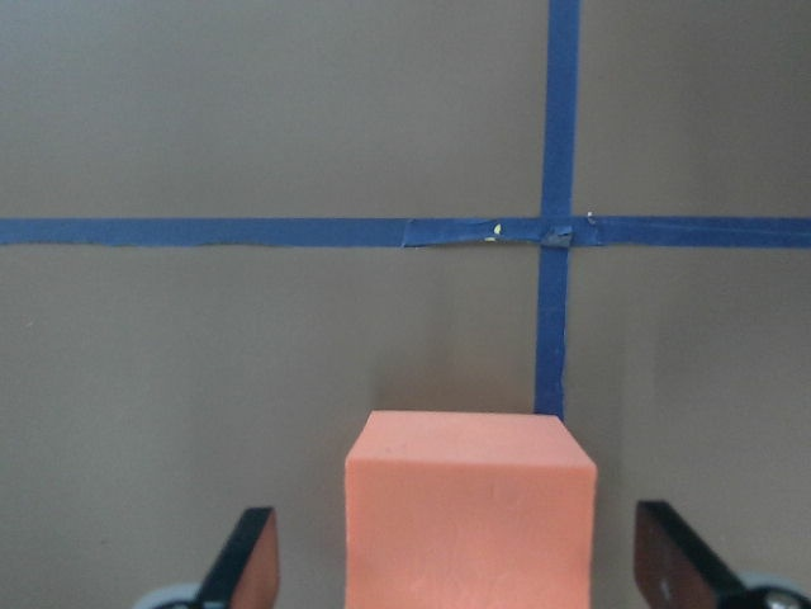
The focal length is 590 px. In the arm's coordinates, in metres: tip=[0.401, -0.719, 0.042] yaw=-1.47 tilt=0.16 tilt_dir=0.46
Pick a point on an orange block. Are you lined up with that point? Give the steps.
Orange block: at (472, 506)
Where the gripper would land: (451, 518)
Error right in the picture: about 0.005 m
Error up in the picture: about 0.009 m
Picture right, in the arm's axes = (cos(yaw), sin(yaw)) = (cos(-1.47), sin(-1.47)) = (0.101, -0.995)
Picture up, in the arm's axes = (-sin(yaw), cos(yaw)) = (0.995, 0.101)
Move = error right * picture right + error up * picture up = 0.005 * (0.101, -0.995) + 0.009 * (0.995, 0.101) = (0.009, -0.004) m
Target = tip + move = (0.401, -0.719) + (0.009, -0.004) = (0.410, -0.723) m
Distance to move = sqrt(0.009^2 + (-0.004)^2) = 0.010 m
Lined up (within 0.02 m)? 0.010 < 0.02, so yes
